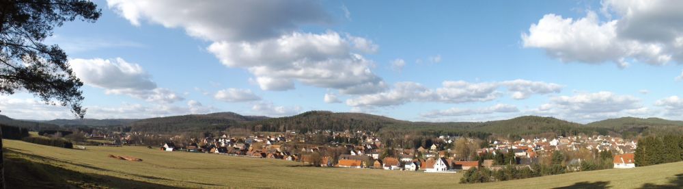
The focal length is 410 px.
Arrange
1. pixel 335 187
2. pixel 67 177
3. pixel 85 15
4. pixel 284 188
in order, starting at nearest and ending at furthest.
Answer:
pixel 85 15, pixel 67 177, pixel 284 188, pixel 335 187

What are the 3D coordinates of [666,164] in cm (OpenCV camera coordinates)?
(3959, 852, 4969)

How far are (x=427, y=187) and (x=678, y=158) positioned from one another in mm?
46279

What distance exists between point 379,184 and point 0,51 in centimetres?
4468

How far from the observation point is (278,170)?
241ft

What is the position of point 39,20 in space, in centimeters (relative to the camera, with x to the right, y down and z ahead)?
(-1145, -281, 1548)

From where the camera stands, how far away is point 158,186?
25469 millimetres

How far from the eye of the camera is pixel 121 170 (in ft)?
126

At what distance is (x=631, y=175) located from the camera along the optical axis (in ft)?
123

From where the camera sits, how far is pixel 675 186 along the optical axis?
23516 mm

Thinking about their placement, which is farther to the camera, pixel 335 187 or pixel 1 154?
pixel 335 187

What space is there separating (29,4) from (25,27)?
3.07 ft

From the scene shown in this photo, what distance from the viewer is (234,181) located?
134 feet

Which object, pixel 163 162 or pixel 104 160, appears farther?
pixel 163 162

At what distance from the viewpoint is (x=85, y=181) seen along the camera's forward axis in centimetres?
2206

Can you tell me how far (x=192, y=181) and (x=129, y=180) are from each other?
7650mm

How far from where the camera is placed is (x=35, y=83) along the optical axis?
15516mm

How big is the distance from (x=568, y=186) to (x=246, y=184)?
28210 mm

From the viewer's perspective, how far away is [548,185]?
38500mm

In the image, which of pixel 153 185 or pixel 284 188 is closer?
pixel 153 185

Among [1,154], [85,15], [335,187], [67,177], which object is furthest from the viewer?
[335,187]

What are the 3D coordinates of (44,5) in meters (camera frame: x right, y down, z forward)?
(-11.07, -3.30, 15.24)

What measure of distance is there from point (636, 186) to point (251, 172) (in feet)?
161
